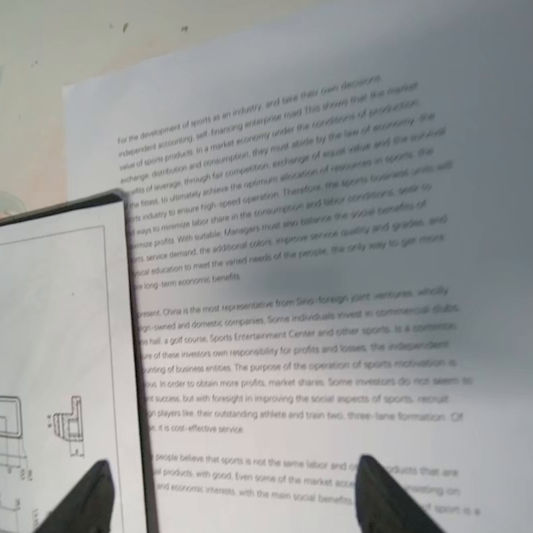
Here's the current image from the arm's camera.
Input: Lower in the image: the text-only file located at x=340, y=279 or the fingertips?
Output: The fingertips are lower in the image.
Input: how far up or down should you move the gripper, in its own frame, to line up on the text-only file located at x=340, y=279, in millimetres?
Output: Move 25 millimetres up.
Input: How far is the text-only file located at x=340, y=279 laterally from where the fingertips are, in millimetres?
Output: Maybe 48 millimetres right.
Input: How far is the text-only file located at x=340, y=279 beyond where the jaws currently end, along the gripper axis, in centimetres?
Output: 6.3 centimetres forward.
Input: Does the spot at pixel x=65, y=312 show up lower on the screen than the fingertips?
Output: No.
